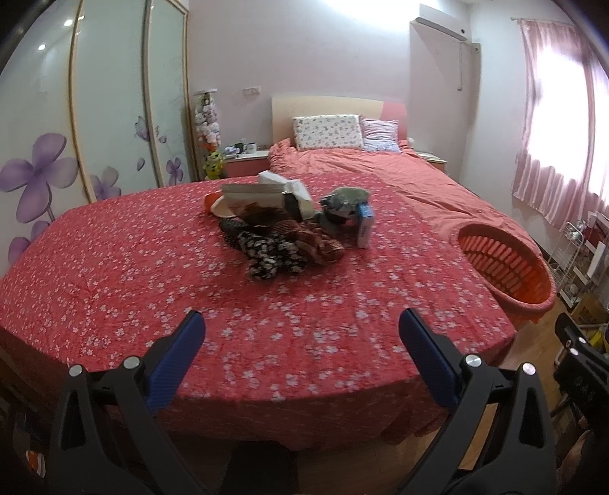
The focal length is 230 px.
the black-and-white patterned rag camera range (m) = 0.274
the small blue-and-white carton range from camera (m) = 0.318
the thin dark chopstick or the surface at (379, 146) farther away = can't see any thin dark chopstick
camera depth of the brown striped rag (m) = 0.282
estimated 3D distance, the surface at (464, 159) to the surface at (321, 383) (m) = 3.512
